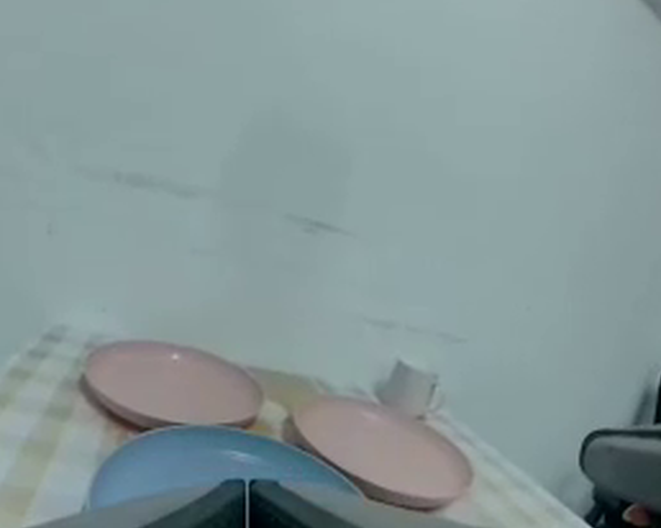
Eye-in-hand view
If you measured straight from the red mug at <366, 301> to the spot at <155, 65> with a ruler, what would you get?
can't see any red mug
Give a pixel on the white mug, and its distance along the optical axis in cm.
<408, 388>, 67.3 cm
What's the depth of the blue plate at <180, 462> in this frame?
approx. 31.0 cm
